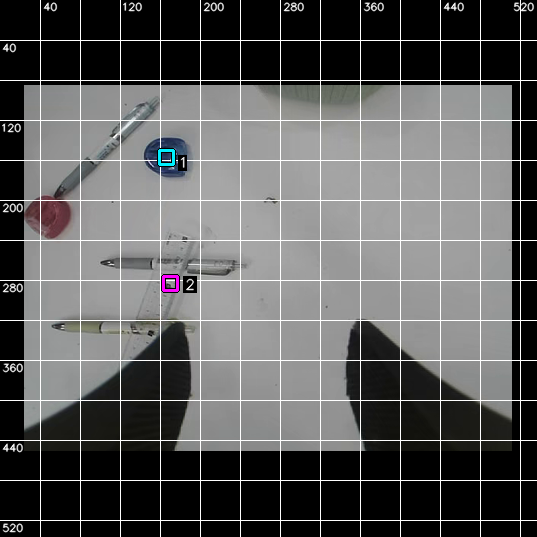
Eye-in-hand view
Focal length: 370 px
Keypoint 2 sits 274 mm from the gripper's fingertips.
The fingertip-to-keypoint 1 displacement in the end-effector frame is 94 mm to the left, 5 mm up and 284 mm forward.
